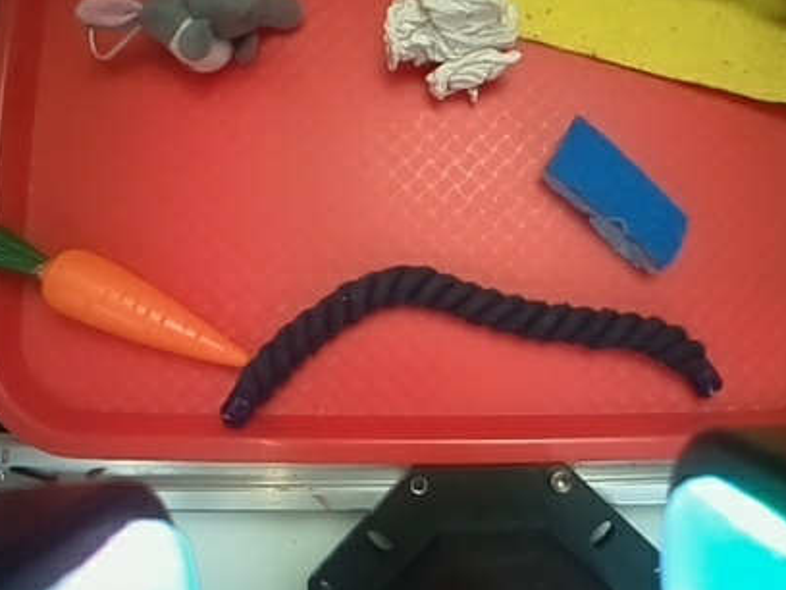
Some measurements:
Input: To tow the crumpled white wad farther from the carrot, which way should the robot drag it, right or left?
Output: right
Input: To move the blue sponge onto the spot of the grey plush mouse by the shortest path, which way does it go in the image, right or left?
Output: left
Input: If x were measured rightward from the left edge, which of the grey plush mouse and the image centre would have the higher x, the centre or the object?
Output: the centre
Input: If a crop mistakenly cut the blue sponge out of the photo, which half was kept, right or left?
Output: left
Input: If the arm slides the crumpled white wad to the right in the image, does that move it away from or toward the carrot?
Output: away from
